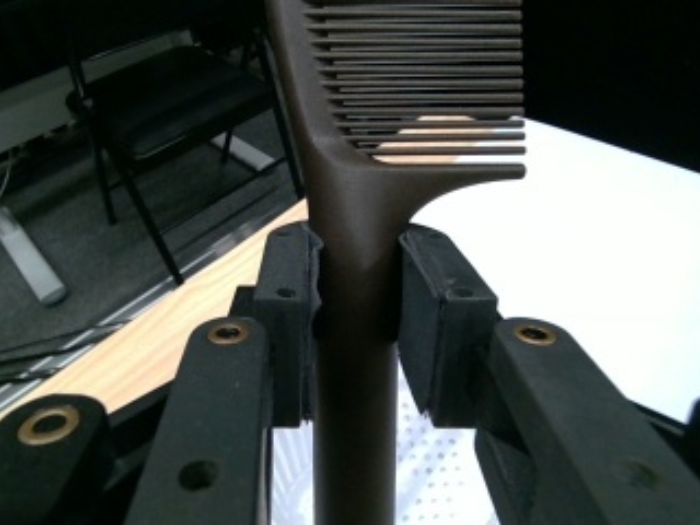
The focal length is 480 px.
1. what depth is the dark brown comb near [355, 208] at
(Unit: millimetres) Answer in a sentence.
The dark brown comb near [355, 208] is at a depth of 99 mm.
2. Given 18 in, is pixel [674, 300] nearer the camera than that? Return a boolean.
True
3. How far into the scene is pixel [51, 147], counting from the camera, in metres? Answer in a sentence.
Pixel [51, 147] appears at a camera distance of 1.66 m.
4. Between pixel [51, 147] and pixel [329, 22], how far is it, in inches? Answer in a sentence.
In the real scene, pixel [329, 22] and pixel [51, 147] are separated by 77 in, point to point.
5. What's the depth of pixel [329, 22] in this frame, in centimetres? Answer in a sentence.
Relative to the camera, pixel [329, 22] sits at a depth of 10 cm.
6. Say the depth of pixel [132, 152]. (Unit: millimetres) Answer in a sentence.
The estimated depth of pixel [132, 152] from the camera is 947 mm.
